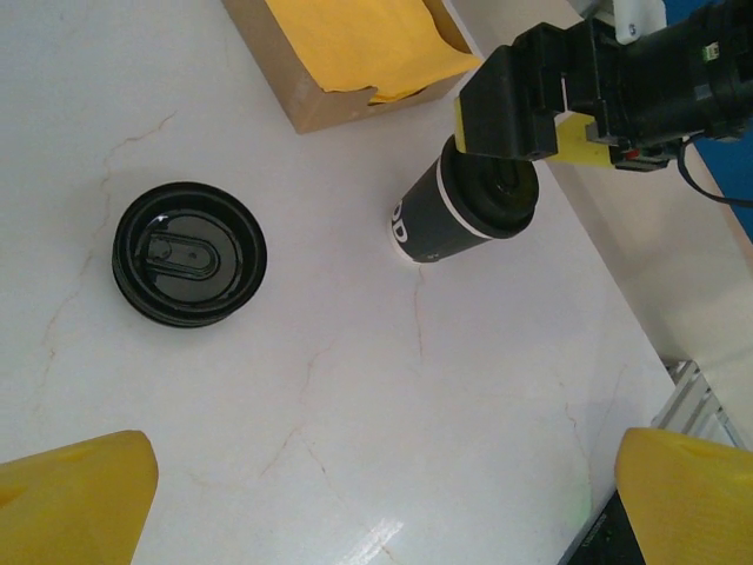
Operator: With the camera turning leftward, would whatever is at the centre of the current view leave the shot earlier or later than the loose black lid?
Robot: earlier
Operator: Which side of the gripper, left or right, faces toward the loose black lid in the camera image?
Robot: left
